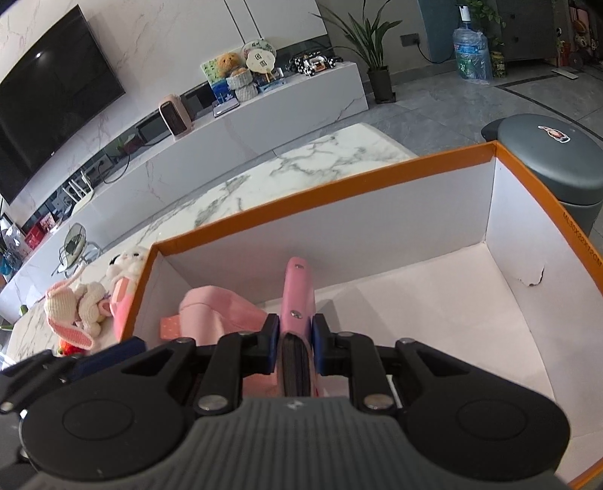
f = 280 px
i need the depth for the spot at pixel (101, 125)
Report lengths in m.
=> about 1.279 meters
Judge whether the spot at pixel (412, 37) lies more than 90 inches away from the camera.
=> no
